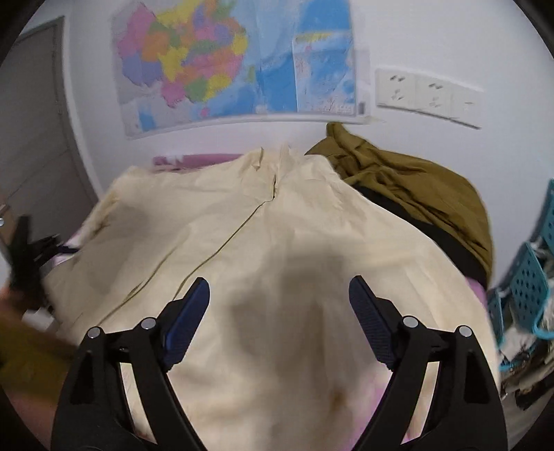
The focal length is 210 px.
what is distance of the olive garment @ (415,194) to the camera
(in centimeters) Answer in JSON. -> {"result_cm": 27.2}
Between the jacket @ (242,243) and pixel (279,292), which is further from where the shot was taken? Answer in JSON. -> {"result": "jacket @ (242,243)"}
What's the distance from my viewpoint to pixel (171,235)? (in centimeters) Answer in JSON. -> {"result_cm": 33.6}
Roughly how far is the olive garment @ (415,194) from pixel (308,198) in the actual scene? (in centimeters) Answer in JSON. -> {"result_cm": 16.7}
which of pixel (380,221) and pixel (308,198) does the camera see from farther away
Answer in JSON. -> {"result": "pixel (308,198)"}
